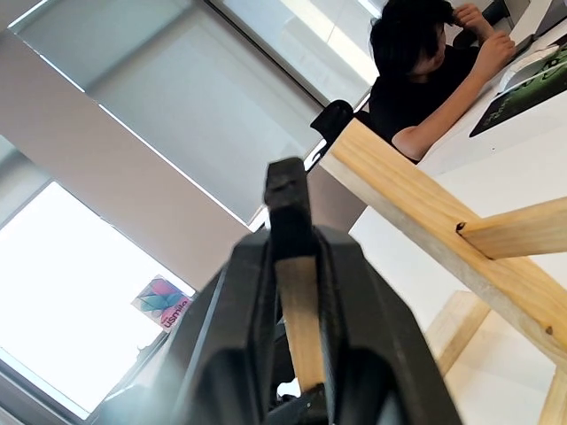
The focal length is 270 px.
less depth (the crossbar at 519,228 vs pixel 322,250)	pixel 322,250
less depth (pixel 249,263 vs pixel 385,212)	pixel 249,263
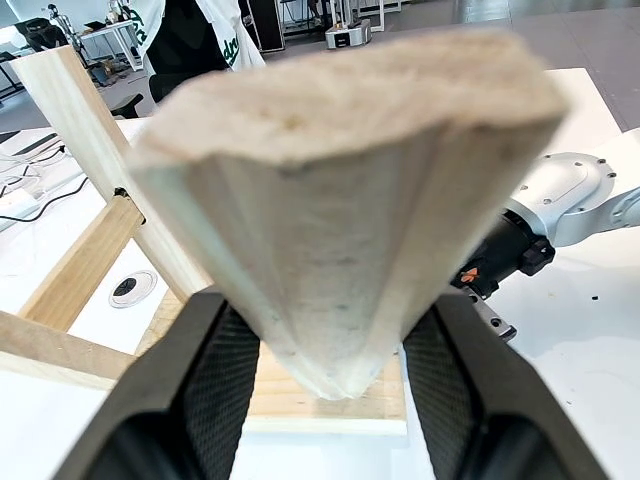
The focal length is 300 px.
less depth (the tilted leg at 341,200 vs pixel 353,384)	tilted leg at 341,200
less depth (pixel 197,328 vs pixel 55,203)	pixel 197,328
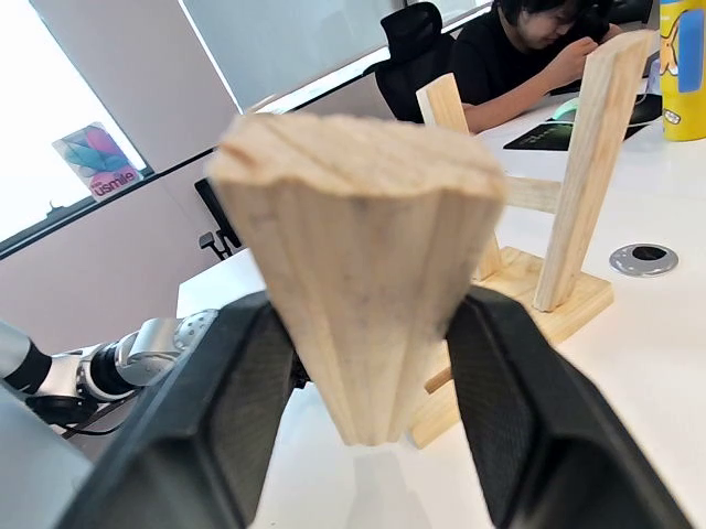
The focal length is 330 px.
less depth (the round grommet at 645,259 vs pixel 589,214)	pixel 589,214
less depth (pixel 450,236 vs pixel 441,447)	pixel 450,236
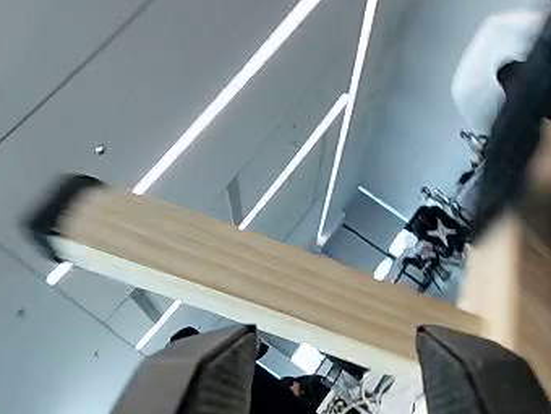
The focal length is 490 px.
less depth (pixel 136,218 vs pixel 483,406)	pixel 483,406
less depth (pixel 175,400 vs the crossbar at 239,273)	pixel 175,400
